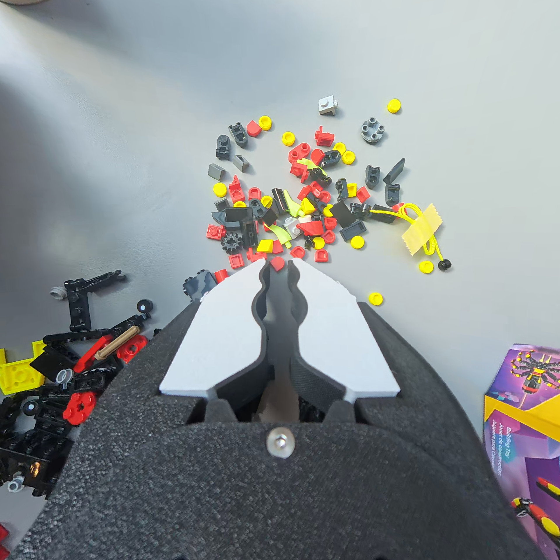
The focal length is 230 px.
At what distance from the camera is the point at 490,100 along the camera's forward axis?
0.171m

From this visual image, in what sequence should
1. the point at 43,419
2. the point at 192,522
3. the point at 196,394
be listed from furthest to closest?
the point at 43,419
the point at 196,394
the point at 192,522

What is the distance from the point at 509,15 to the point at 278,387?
0.318m

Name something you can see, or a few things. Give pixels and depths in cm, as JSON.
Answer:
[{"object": "purple set box", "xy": [527, 439], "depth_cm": 12.8}, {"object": "small red tile", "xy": [277, 262], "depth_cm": 14.6}]

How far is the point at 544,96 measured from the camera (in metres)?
0.176

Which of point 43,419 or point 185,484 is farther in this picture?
point 43,419

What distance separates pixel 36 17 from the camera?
5.62 inches

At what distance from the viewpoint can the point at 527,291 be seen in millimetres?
163

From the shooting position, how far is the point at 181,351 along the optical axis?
0.073 meters

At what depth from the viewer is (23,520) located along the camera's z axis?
0.406ft

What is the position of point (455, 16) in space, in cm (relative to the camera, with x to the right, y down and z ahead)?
(12.9, -19.4, 17.3)

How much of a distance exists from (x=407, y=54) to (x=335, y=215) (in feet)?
0.437

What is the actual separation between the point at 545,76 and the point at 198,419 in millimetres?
313

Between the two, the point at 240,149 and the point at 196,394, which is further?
the point at 240,149

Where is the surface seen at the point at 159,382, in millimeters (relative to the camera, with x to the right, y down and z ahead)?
(-33, 28, 64)

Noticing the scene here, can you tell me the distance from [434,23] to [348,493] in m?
0.277

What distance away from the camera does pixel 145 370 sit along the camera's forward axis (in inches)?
2.65

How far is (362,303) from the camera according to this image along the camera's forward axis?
94mm
